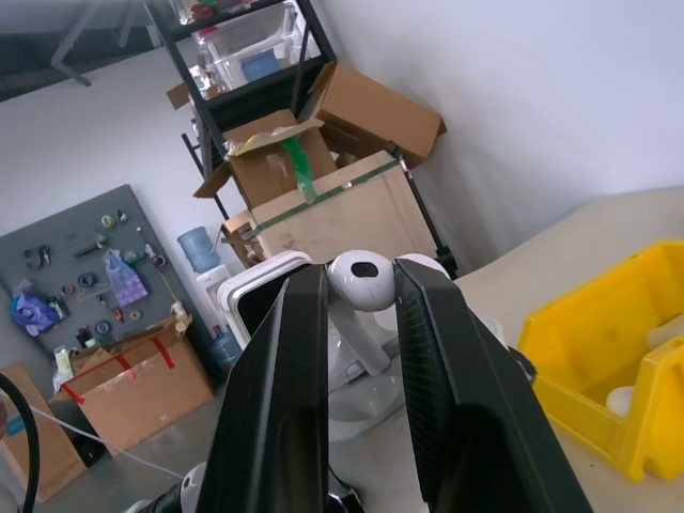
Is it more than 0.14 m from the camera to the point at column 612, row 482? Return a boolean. true
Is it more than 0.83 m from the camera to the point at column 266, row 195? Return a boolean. true
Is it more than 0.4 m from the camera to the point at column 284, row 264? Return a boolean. false
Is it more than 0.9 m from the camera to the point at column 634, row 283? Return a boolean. false
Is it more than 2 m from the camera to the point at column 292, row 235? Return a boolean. false
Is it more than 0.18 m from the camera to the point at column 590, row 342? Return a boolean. true
